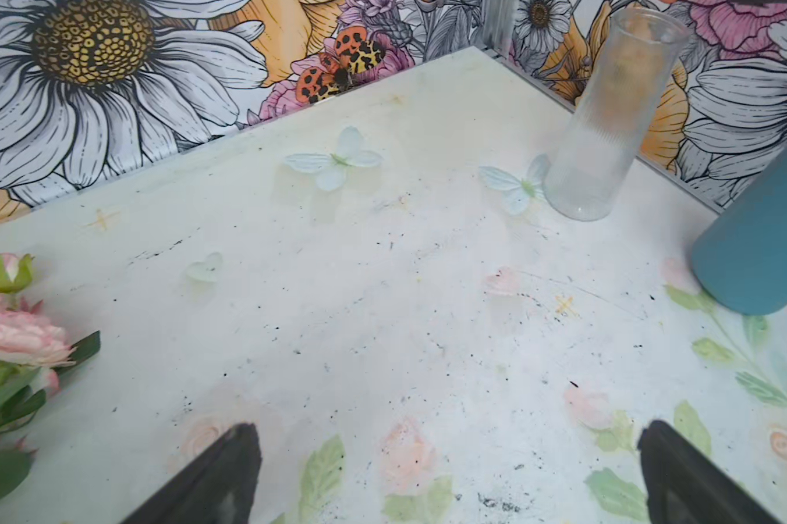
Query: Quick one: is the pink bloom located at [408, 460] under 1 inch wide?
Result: No.
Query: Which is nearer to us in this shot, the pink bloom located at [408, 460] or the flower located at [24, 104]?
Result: The pink bloom.
